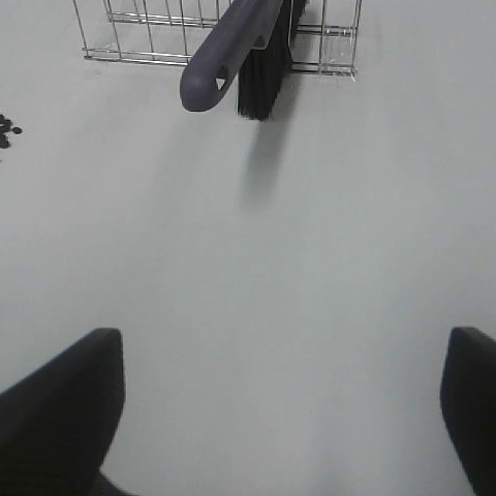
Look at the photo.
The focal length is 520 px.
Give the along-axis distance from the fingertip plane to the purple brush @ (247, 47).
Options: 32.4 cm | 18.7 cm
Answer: 32.4 cm
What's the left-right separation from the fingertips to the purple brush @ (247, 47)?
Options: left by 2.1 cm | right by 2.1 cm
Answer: left by 2.1 cm
